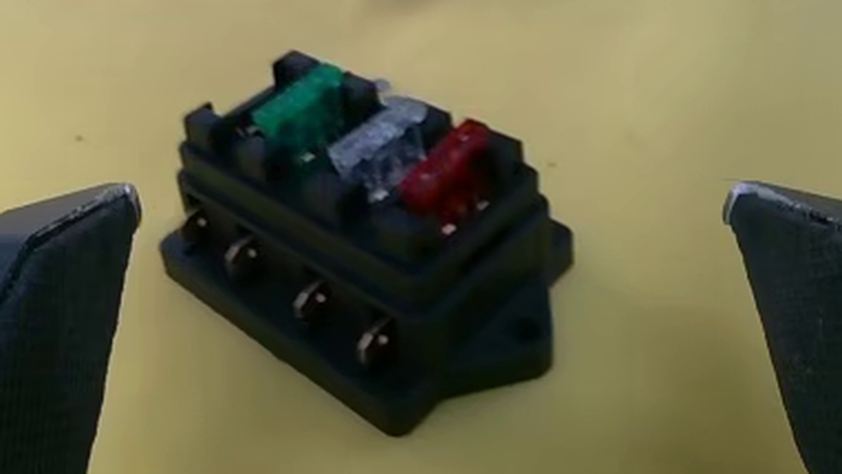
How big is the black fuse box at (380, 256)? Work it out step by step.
Actual span ~ 7.2 cm
Edge pixels: (179, 178), (552, 324)
Span in pixels = sqrt((552 - 179)**2 + (324 - 178)**2) = 401 px
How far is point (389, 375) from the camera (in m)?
0.14
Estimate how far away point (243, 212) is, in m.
0.16
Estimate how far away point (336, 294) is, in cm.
14.6
